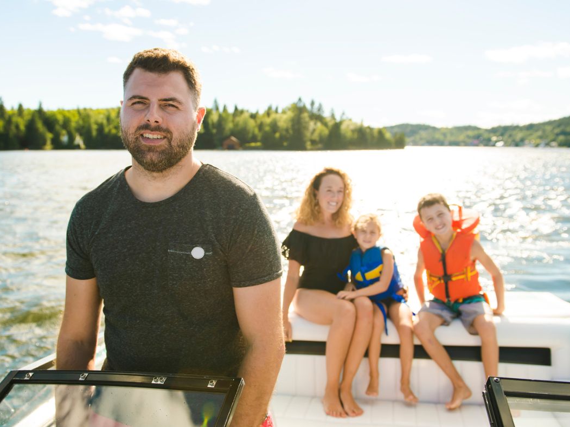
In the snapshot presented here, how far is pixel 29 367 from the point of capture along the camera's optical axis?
6.07ft

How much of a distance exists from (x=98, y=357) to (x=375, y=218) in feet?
6.63

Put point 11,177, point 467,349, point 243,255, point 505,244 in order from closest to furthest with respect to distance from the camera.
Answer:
point 243,255, point 467,349, point 505,244, point 11,177

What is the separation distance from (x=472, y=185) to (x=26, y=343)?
27.8 m

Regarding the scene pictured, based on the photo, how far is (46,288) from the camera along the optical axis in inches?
331

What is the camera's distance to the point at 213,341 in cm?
157

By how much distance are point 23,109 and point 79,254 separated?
277 feet

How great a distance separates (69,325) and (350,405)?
1.97 metres

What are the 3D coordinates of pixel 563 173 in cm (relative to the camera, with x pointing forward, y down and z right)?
(3746, -288, 1983)

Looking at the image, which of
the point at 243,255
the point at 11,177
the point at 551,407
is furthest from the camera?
the point at 11,177

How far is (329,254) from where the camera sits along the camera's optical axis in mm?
3656

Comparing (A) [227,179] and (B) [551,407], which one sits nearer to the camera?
(B) [551,407]

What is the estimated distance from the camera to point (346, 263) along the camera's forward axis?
3679 mm

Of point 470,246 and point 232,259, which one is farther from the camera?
point 470,246

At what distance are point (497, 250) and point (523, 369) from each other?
354 inches

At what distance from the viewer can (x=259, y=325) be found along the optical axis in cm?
151

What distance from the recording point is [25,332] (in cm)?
681

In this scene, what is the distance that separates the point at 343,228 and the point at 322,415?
1294 millimetres

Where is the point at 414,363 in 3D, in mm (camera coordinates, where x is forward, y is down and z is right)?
(3277, 950, 816)

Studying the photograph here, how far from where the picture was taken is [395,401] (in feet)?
10.8

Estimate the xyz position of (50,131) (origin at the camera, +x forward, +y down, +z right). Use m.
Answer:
(75.48, -12.24, -35.23)

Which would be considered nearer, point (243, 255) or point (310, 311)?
point (243, 255)

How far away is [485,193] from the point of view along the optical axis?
79.5ft
